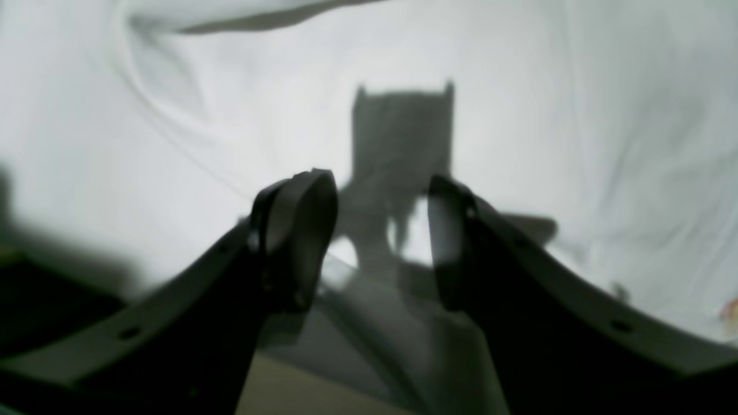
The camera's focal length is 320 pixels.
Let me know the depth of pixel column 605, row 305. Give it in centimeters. 5.8 cm.
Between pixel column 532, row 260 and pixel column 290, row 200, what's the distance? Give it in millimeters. 62 mm.
